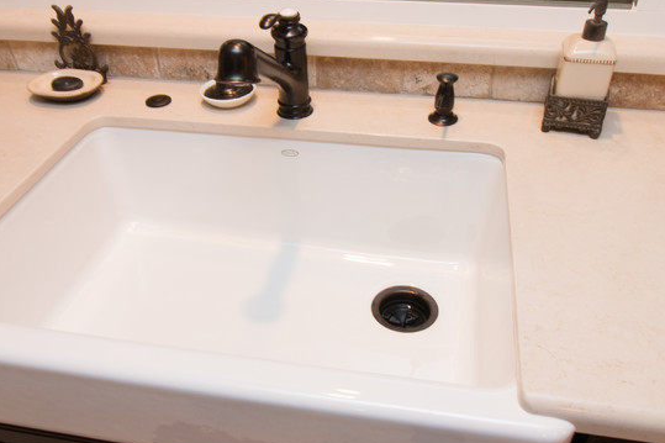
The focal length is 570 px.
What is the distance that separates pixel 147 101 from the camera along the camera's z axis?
3.45 ft

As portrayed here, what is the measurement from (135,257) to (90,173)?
0.16 meters

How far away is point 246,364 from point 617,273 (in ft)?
1.42

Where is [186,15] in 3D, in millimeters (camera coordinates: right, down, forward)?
(-285, -400, 1141)

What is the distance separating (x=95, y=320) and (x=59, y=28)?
22.3 inches

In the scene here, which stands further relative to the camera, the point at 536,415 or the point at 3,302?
the point at 3,302

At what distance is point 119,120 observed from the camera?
102 cm

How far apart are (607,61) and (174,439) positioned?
2.61ft

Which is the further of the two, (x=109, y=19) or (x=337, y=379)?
(x=109, y=19)

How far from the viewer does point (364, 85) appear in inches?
42.3

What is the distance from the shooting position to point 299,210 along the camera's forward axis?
3.39 feet

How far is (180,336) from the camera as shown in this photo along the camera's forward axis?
0.86 meters

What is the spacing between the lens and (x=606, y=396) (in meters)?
0.52

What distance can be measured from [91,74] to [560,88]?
831mm

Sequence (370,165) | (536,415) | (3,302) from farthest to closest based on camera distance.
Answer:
(370,165) > (3,302) > (536,415)

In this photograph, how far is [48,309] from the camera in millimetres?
871

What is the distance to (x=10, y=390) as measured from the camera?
24.7 inches

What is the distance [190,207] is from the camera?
1.07m

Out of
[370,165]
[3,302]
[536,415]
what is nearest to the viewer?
[536,415]

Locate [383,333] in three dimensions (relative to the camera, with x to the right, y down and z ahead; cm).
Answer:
(8, 17, 87)

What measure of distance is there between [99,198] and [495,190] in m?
0.68

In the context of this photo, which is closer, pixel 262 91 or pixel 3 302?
pixel 3 302

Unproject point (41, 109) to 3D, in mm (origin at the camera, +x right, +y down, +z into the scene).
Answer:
(-526, -200, 1042)
